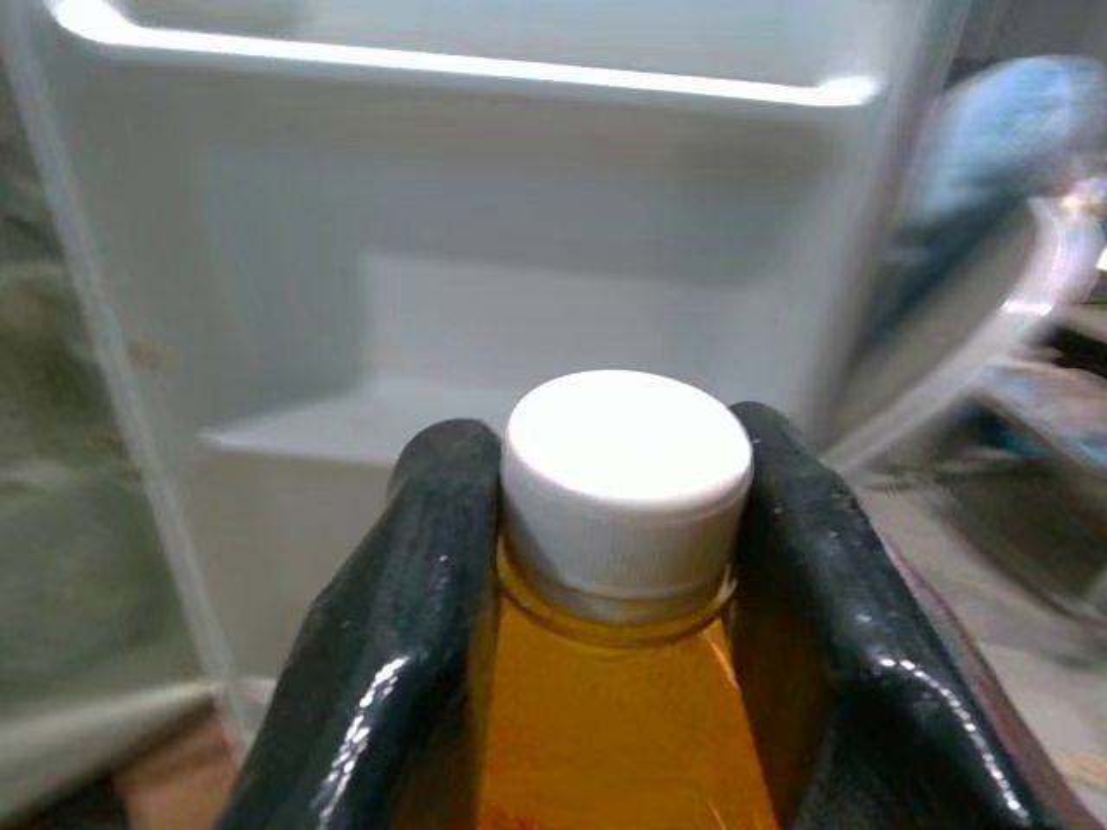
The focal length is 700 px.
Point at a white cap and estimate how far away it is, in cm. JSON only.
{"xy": [628, 466], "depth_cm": 7.2}
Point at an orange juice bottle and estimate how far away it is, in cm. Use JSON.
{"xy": [582, 571], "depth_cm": 7.2}
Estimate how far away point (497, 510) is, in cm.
7.6
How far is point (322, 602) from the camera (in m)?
0.062
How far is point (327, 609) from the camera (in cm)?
6.1
